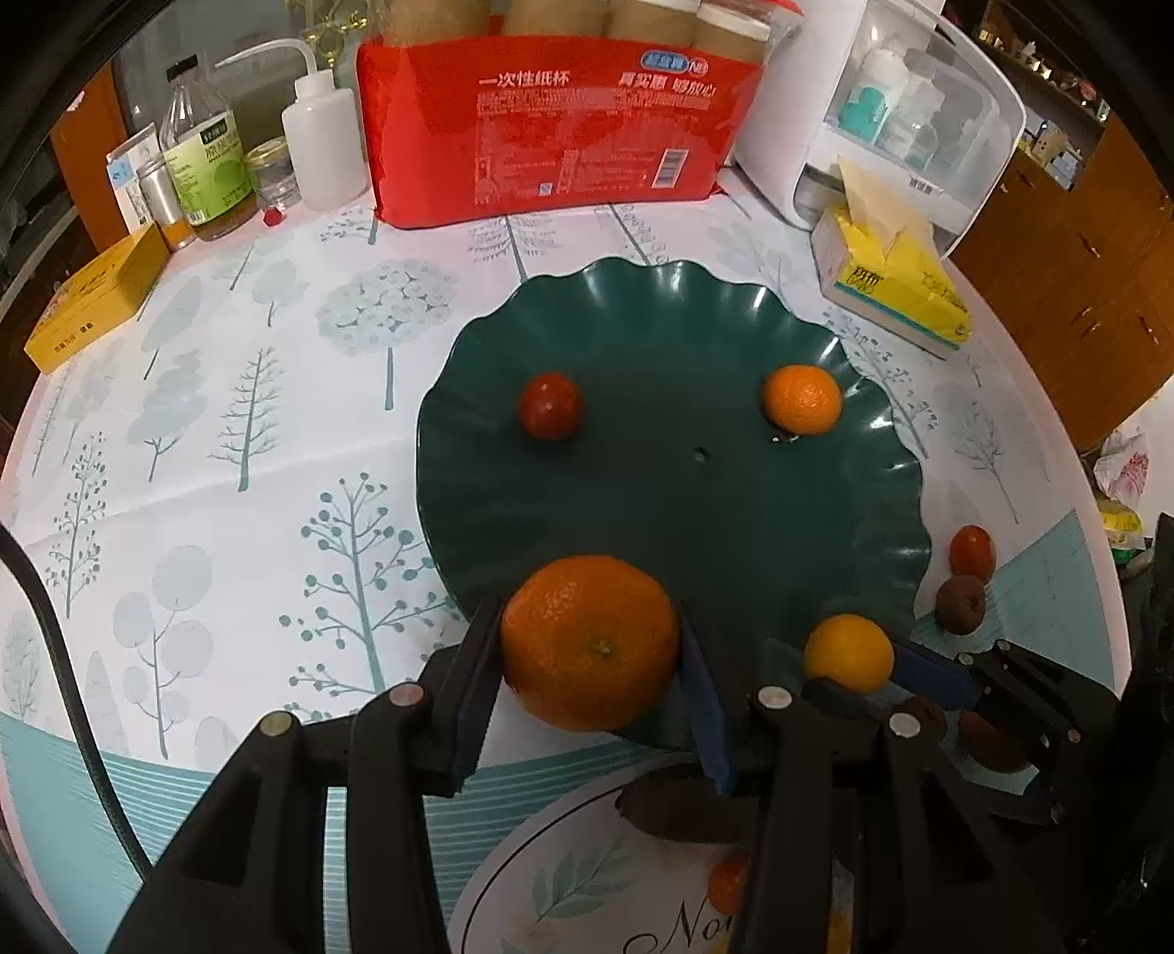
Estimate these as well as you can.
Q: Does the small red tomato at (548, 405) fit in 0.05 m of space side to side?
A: yes
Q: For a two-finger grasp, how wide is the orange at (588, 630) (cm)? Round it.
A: approximately 4 cm
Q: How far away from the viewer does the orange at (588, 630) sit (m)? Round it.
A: approximately 0.09 m
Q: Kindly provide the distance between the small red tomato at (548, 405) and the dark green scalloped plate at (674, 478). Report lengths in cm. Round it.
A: approximately 6 cm
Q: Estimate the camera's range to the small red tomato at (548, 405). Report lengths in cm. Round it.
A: approximately 18 cm
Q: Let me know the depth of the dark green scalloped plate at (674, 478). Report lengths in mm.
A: approximately 192 mm
